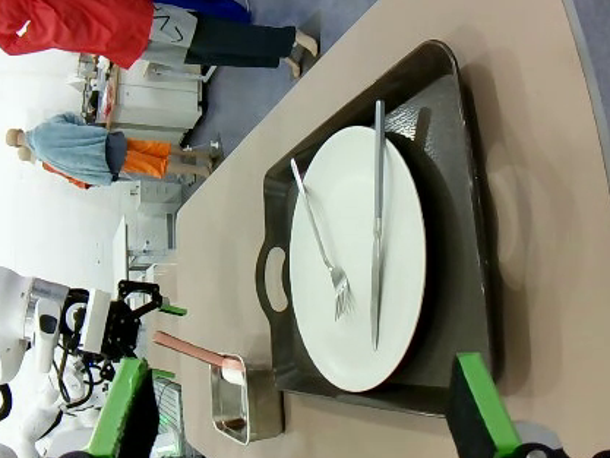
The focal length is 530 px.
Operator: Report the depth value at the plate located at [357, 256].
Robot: Roughly 521 mm.
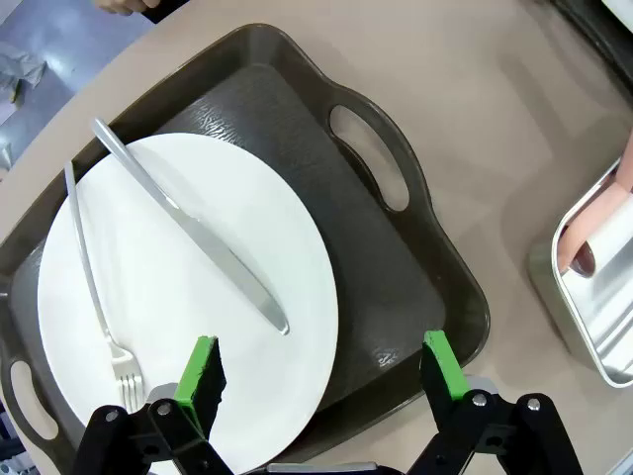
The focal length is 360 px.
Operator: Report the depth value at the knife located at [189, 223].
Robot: Roughly 236 mm.
